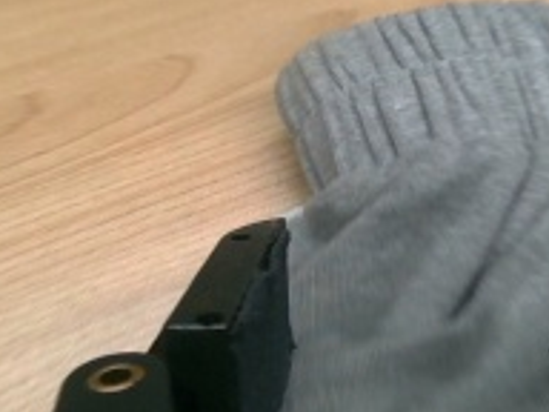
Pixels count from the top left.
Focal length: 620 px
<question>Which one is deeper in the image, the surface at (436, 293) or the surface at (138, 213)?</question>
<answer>the surface at (138, 213)</answer>
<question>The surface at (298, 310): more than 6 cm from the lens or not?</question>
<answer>yes</answer>
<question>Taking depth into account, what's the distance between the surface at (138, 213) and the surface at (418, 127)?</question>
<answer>7.5 cm</answer>
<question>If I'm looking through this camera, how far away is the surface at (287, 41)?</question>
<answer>18.6 cm</answer>
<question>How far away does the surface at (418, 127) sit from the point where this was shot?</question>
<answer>16.3 cm</answer>
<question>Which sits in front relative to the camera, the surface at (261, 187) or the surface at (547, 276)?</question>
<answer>the surface at (547, 276)</answer>
